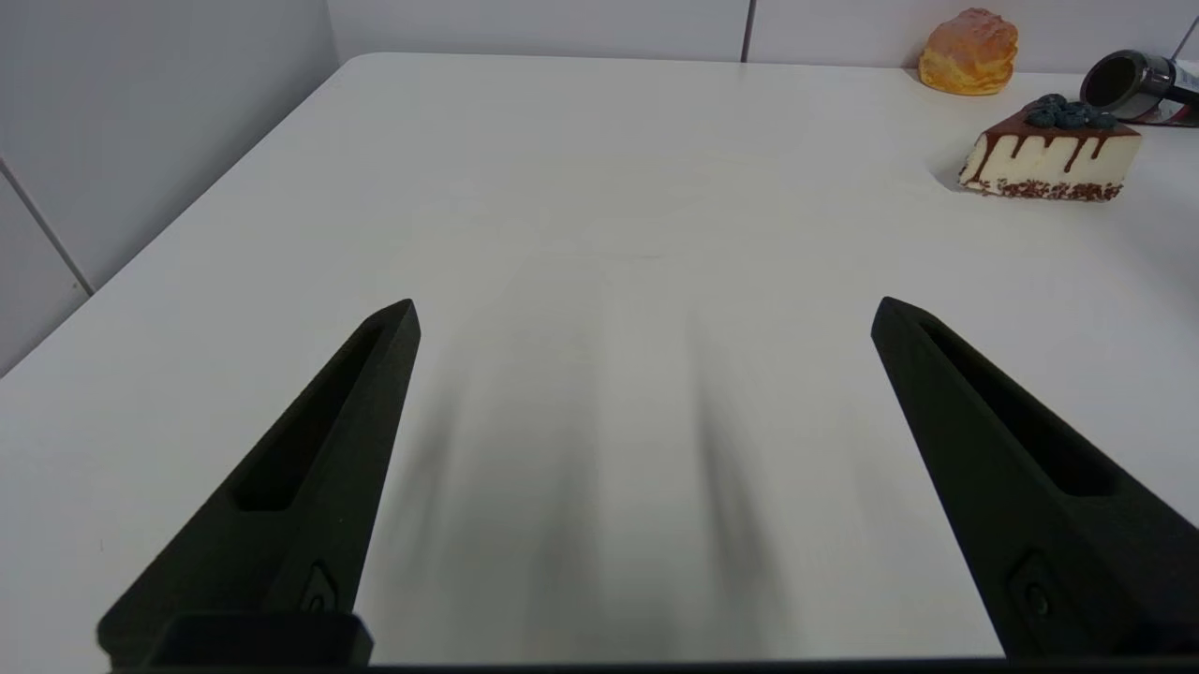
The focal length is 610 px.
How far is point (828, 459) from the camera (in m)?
0.23
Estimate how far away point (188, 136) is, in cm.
37.7
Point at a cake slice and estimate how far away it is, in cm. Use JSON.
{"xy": [1055, 153], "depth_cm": 36.5}
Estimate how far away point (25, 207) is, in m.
0.27
